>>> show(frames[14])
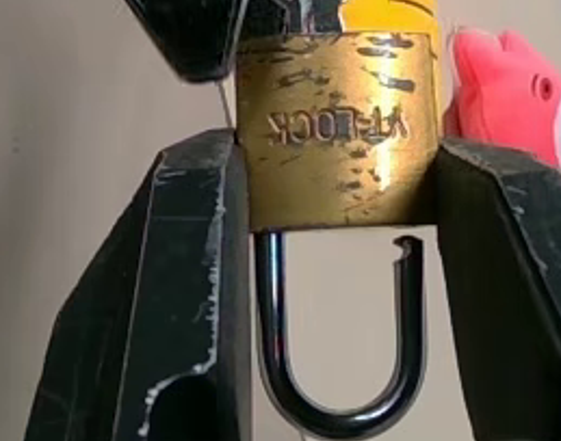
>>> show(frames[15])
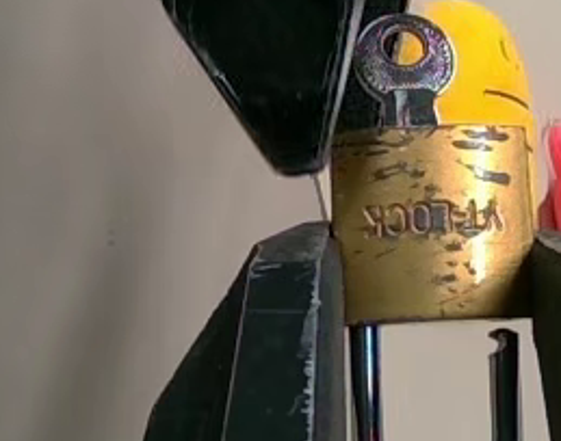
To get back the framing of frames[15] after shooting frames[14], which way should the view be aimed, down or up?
up
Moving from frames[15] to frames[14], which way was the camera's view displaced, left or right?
right
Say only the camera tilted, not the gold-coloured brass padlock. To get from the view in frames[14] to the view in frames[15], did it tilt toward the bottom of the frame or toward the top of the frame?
toward the top of the frame
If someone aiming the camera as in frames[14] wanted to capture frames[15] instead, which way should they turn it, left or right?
left
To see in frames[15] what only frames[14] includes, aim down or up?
down
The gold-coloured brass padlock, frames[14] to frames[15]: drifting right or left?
right
